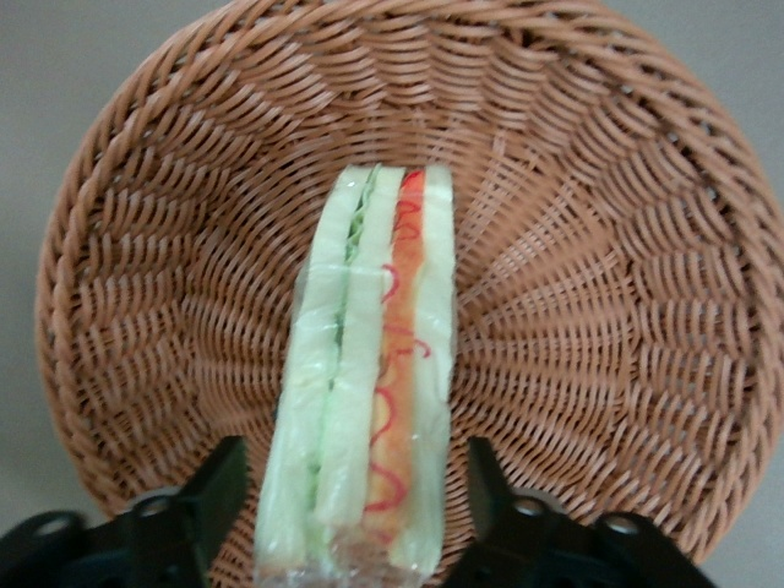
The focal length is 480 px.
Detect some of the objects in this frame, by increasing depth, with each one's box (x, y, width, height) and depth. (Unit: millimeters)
1. plastic-wrapped sandwich: [255, 167, 199, 420]; 121 mm
2. brown wicker basket: [37, 0, 747, 587]; 212 mm

